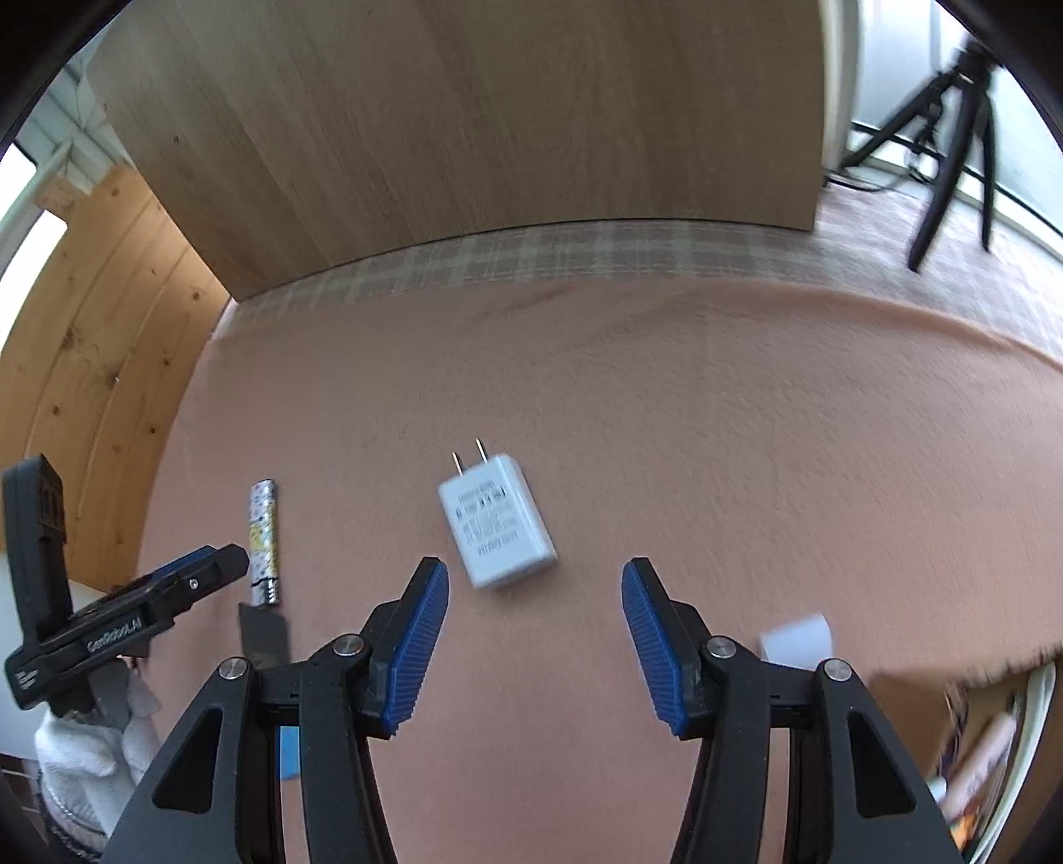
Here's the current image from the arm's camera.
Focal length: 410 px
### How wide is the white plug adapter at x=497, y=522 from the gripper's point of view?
3 centimeters

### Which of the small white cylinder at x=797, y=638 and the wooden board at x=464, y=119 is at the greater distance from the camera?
the wooden board

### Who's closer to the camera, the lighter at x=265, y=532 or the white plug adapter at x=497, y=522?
the white plug adapter

